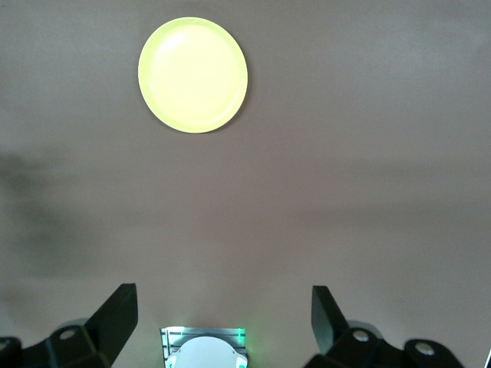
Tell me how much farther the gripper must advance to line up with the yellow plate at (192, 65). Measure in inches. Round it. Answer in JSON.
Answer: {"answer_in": 15}
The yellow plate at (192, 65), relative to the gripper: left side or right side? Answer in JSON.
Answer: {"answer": "left"}
